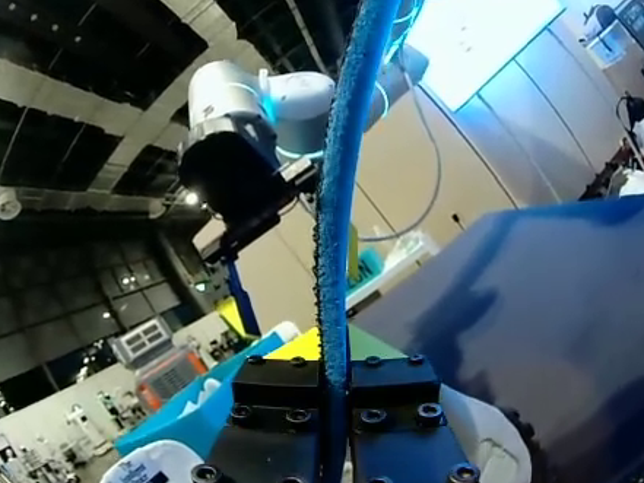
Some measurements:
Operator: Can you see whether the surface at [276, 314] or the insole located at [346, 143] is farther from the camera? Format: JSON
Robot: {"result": "surface at [276, 314]"}
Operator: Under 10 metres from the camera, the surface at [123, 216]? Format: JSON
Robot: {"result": true}
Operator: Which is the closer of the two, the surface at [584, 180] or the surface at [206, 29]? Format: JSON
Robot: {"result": "surface at [584, 180]"}
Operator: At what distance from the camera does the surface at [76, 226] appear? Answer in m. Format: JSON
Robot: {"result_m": 5.63}
